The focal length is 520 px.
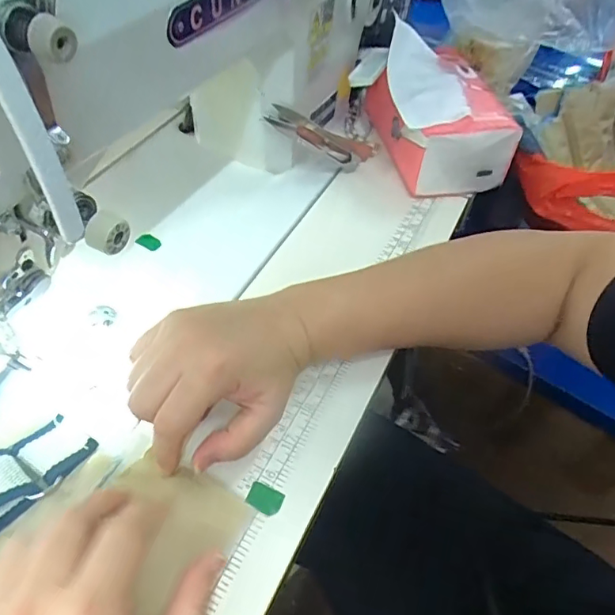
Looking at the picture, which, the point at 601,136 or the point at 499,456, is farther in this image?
the point at 499,456

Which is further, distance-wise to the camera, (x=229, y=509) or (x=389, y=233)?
(x=389, y=233)

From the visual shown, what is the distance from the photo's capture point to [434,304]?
32.9 cm

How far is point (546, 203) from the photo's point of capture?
1.548ft

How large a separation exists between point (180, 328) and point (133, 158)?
248 mm

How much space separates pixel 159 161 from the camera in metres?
0.470

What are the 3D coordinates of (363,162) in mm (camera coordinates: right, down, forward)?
(55, -142, 506)

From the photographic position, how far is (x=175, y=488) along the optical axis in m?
0.281

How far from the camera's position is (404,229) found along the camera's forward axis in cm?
45.1

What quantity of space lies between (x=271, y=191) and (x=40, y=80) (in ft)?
0.907

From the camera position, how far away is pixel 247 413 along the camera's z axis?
0.289 m

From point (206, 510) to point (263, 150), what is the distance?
0.328 m

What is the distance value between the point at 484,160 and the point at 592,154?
21.2 cm

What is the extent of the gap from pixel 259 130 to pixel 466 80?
19.6cm

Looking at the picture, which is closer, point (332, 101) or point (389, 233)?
point (389, 233)

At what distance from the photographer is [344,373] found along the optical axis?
35.3 centimetres

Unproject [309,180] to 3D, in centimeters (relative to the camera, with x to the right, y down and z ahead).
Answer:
(0.2, -11.9, 48.3)

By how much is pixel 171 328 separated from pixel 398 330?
0.479ft

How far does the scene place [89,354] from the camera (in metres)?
0.341

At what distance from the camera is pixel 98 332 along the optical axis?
35.5 centimetres

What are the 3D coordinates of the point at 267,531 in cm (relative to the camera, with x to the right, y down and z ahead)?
(-2.2, 12.3, 28.2)

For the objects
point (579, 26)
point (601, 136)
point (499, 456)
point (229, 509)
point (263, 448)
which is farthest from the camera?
point (499, 456)

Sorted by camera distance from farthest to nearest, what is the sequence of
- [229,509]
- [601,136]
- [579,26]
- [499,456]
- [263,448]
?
[499,456] → [601,136] → [579,26] → [263,448] → [229,509]
